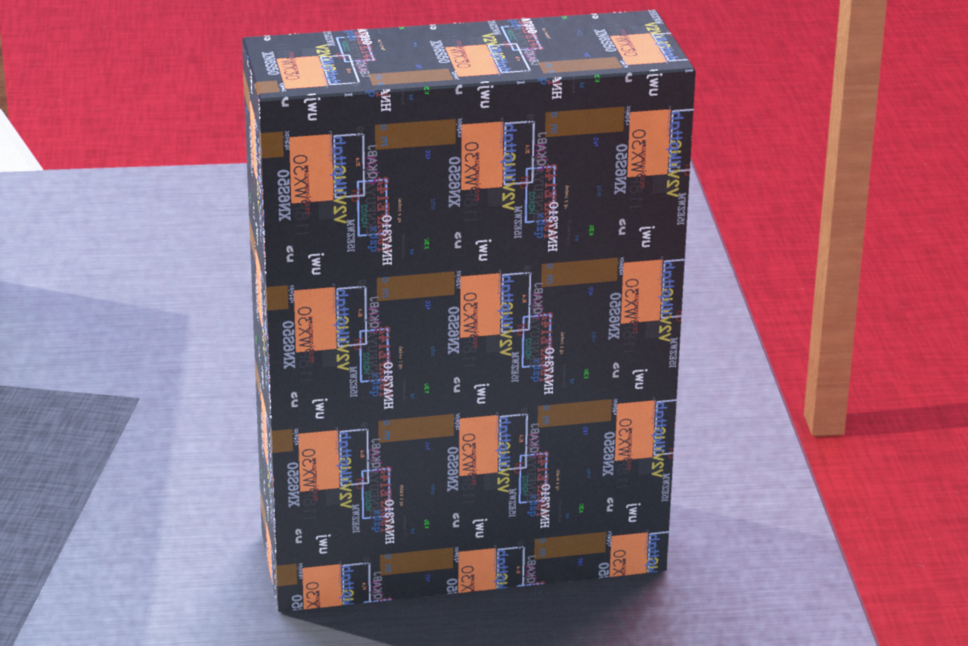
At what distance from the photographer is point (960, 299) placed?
2739 mm

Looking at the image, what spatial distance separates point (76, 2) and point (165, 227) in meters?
2.268

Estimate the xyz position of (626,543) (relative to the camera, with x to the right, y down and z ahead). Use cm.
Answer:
(5.6, 8.6, 97.9)

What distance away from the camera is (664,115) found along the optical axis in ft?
2.916

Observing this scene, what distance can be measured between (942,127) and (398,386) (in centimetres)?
229.4

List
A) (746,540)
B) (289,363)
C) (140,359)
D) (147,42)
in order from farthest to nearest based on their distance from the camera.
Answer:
(147,42)
(140,359)
(746,540)
(289,363)

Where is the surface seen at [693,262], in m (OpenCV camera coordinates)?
(0.102, -0.030, 1.214)

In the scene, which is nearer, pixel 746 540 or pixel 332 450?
pixel 332 450

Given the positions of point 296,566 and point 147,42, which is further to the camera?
point 147,42

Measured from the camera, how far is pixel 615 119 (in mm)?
886

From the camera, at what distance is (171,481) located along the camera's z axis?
41.03 inches

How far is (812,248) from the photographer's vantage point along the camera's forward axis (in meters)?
2.839

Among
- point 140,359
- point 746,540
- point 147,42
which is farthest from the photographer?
point 147,42

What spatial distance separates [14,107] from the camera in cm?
314.0

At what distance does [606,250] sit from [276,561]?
17.5cm

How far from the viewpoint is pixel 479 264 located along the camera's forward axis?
0.904 m

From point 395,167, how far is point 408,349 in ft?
0.244

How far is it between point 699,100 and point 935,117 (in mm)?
296

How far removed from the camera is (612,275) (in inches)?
36.12

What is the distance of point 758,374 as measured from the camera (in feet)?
3.684

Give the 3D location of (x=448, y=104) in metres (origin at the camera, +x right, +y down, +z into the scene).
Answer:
(-0.012, -0.076, 0.870)

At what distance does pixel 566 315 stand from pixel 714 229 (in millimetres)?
335
